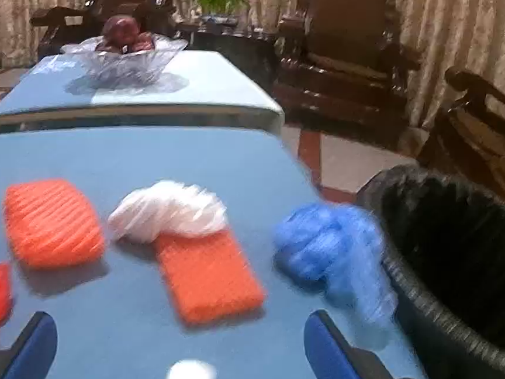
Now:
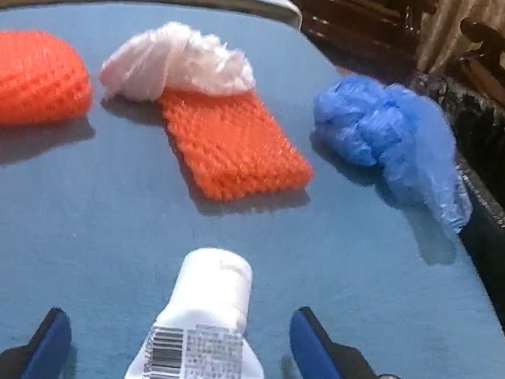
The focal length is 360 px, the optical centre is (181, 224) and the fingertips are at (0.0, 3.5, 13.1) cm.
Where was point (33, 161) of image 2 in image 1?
[65, 295]
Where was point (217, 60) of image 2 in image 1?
[195, 210]
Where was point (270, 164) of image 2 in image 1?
[234, 293]
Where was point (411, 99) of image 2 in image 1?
[351, 220]
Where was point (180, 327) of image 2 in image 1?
out of view
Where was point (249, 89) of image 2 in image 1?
[221, 229]
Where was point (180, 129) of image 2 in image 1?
[171, 267]
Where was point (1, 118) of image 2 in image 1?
[40, 264]
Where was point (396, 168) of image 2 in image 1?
[335, 280]
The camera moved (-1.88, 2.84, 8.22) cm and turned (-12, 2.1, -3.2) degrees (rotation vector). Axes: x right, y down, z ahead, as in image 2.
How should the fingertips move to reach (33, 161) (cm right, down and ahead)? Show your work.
Match in image 1: (65, 295)
Lens distortion: too large to triangulate
Depth ≈ 18.5 cm
Right of the camera ≈ -8.1 cm
Down from the camera ≈ -3.5 cm
Offset = (right, down, depth) − fingertips = (-8.1, -3.5, 18.5) − (0.0, 3.5, 13.1) = (-8.1, -7.0, 5.4) cm
Would closing now pinch that exact spot? no
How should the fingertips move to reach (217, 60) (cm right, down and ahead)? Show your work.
Match in image 1: (195, 210)
Lens distortion: too large to triangulate
Depth ≈ 20.4 cm
Right of the camera ≈ 2.2 cm
Down from the camera ≈ -10.1 cm
Offset = (right, down, depth) − fingertips = (2.2, -10.1, 20.4) − (0.0, 3.5, 13.1) = (2.2, -13.6, 7.3) cm
Would closing now pinch that exact spot? no
